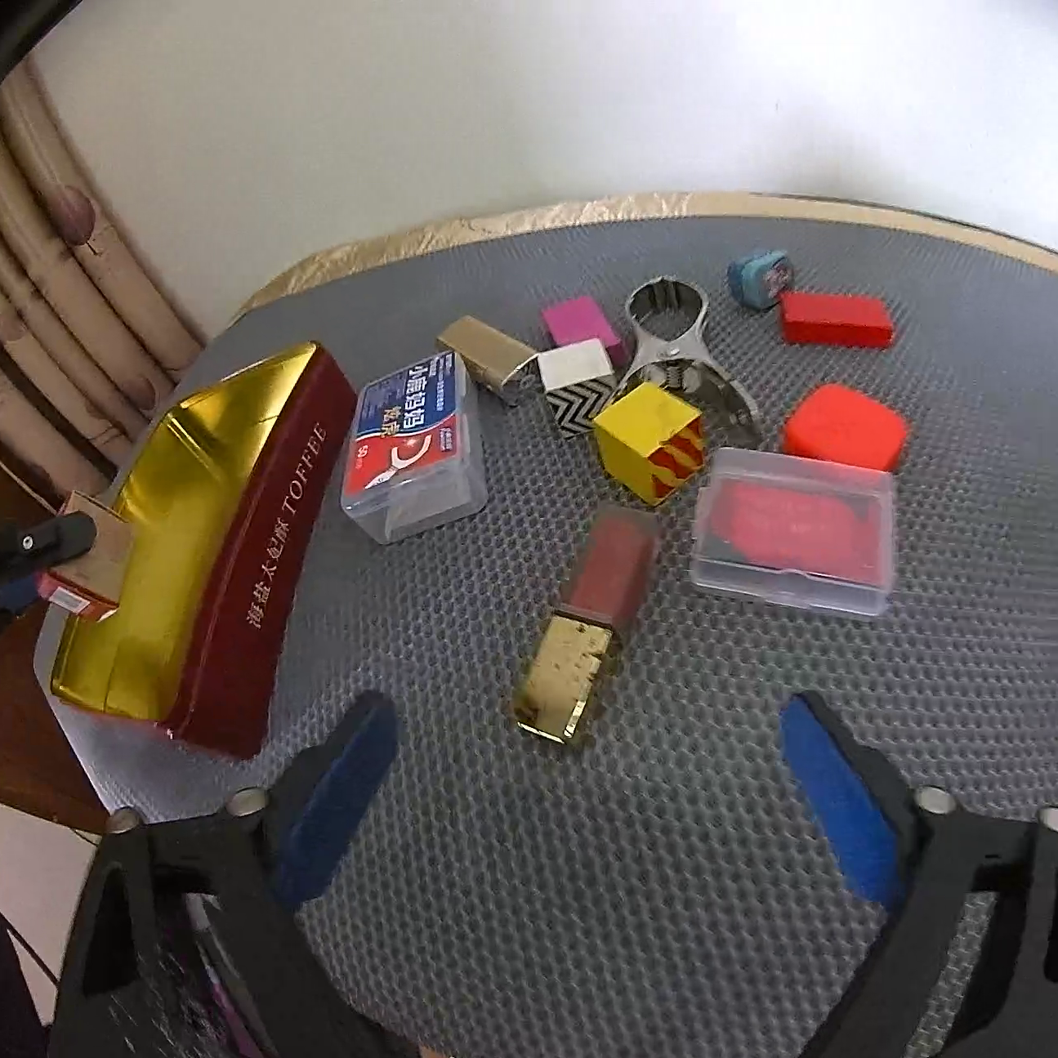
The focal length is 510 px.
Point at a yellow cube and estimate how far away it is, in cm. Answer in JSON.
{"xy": [649, 433], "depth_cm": 20.5}
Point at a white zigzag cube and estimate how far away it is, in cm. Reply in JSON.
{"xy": [576, 374], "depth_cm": 24.0}
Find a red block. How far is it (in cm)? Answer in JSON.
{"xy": [812, 319], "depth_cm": 24.7}
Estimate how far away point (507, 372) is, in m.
0.269
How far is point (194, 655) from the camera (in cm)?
17.8
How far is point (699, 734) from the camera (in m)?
0.179
